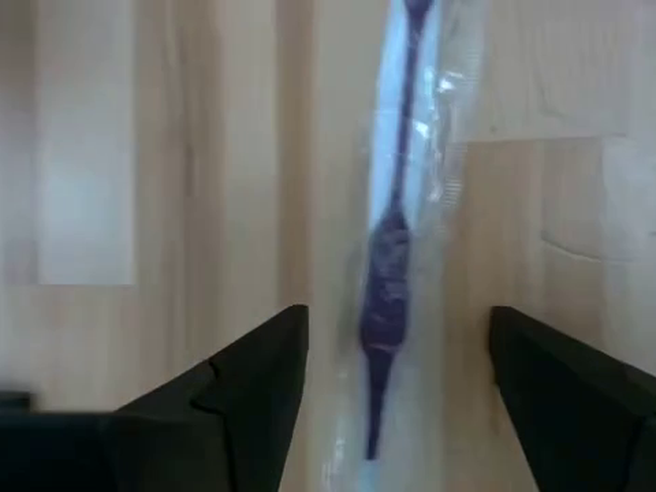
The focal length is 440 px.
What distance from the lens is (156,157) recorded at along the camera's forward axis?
0.380 feet

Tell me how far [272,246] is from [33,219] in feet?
0.23

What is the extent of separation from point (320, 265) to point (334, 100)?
0.126ft

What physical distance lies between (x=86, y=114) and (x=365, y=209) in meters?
0.08

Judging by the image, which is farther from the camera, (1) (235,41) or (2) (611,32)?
(1) (235,41)

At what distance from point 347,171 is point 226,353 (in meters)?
0.05

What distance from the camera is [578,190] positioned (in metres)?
0.09

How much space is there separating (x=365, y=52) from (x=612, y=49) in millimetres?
52

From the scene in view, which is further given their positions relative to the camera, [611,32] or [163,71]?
[163,71]

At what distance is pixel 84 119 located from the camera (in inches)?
4.77

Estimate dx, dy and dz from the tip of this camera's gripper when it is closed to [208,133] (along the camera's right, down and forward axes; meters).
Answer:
(-0.047, -0.047, 0.004)

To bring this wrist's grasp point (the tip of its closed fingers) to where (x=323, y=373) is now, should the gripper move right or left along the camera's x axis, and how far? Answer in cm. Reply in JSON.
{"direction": "left", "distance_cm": 1.9}

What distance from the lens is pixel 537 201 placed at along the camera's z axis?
92 millimetres

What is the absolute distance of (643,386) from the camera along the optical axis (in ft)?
0.20

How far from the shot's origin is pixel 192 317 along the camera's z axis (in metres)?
0.12

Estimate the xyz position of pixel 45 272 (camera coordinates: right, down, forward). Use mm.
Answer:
(-77, 7, 127)

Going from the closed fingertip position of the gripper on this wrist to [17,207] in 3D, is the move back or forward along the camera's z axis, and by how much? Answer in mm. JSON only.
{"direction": "forward", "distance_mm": 20}

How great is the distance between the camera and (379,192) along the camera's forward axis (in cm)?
10.1

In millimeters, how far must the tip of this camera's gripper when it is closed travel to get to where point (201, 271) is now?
51

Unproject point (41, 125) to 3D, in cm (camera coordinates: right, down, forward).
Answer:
(-7.7, -3.3, 12.5)

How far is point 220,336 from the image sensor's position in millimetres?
113

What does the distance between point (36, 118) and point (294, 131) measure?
0.245ft

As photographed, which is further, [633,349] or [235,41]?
[235,41]

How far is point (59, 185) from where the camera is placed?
0.12 metres

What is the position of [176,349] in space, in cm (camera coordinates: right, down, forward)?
(-3.9, 2.7, 11.6)
